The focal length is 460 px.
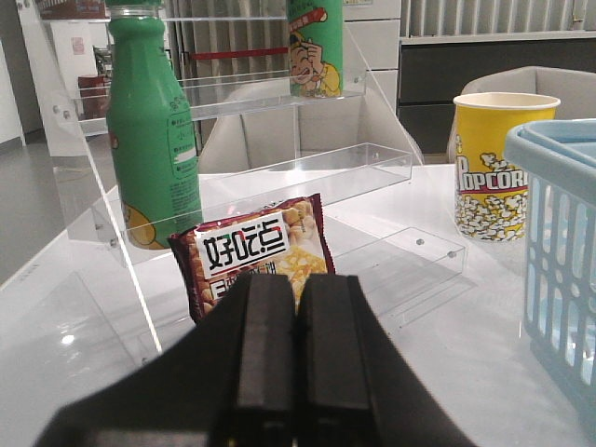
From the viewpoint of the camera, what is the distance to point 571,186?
27.4 centimetres

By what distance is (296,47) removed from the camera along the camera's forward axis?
52.6 cm

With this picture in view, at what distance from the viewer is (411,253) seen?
1.892 feet

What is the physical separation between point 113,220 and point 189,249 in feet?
0.202

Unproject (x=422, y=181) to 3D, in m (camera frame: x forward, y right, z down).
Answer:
(0.850, 0.230, -0.040)

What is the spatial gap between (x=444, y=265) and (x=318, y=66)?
0.276 m

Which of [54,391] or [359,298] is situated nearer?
[359,298]

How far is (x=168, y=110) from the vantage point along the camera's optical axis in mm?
350

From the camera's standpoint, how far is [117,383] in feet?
0.225

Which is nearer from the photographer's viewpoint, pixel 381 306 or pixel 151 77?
pixel 151 77

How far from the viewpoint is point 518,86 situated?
43.83 inches

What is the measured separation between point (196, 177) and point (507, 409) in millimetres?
301

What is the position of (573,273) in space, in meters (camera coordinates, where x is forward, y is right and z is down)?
(0.316, 0.188, 0.048)

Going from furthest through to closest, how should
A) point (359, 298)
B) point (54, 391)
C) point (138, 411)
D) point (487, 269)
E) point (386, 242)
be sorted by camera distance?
1. point (386, 242)
2. point (487, 269)
3. point (54, 391)
4. point (359, 298)
5. point (138, 411)

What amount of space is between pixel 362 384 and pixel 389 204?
0.686 m

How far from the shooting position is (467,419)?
1.088ft

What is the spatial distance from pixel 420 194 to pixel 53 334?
580 mm

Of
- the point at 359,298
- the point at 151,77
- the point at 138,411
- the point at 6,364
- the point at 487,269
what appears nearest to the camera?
the point at 138,411

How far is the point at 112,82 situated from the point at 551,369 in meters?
0.409

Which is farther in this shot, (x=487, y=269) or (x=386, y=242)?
(x=386, y=242)

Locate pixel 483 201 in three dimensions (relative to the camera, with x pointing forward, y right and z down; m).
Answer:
(0.581, 0.234, -0.002)

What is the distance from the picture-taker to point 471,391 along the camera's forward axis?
1.169ft

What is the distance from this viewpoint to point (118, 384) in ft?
0.223
